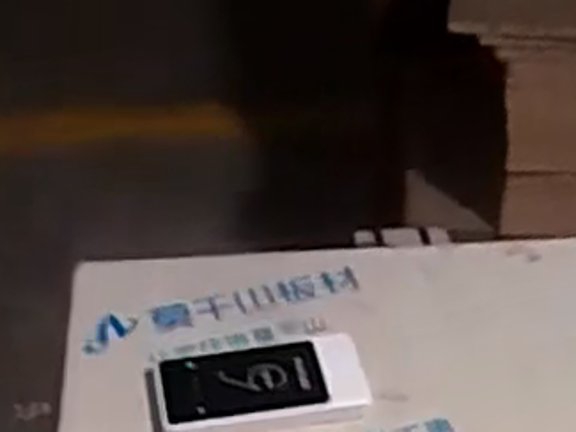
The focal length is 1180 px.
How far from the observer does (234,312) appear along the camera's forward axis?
87.6cm

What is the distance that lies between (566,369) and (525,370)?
27 millimetres

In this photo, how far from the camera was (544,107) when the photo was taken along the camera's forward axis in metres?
1.301

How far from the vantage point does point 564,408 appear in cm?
80.4

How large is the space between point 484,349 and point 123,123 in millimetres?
1282

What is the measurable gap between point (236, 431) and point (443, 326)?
0.180 metres

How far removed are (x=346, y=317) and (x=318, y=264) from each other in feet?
0.225

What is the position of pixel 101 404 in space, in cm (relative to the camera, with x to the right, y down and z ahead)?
(-13.2, 13.4, 82.6)

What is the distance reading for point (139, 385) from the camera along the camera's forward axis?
833mm

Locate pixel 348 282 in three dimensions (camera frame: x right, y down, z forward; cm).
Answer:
(4.5, 5.1, 90.2)

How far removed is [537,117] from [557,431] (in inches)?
23.02

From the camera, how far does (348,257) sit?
0.931m

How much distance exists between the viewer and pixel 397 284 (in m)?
0.910

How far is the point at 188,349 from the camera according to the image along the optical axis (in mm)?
844

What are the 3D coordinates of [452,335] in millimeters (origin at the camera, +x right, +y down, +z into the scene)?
(117, 86, 858)

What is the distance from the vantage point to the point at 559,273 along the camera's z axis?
912 mm

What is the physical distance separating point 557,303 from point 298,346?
0.196 m

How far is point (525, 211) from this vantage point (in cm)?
139.2
